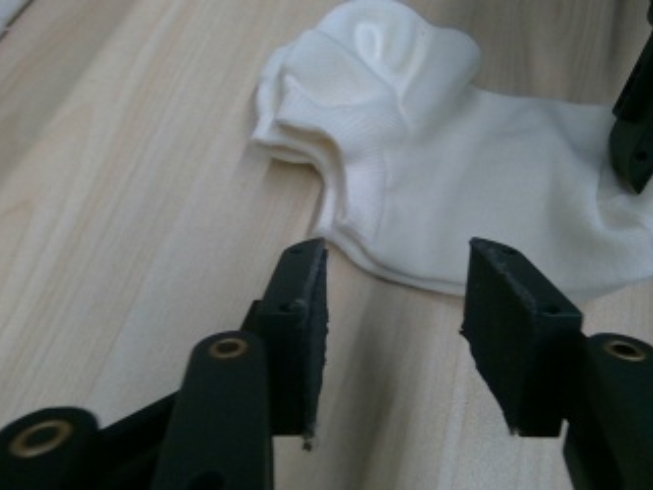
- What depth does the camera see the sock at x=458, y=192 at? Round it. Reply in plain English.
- It's about 0.15 m away.
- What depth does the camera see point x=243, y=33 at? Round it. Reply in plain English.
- It's about 0.19 m away.
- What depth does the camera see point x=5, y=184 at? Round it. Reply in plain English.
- It's about 0.16 m away.
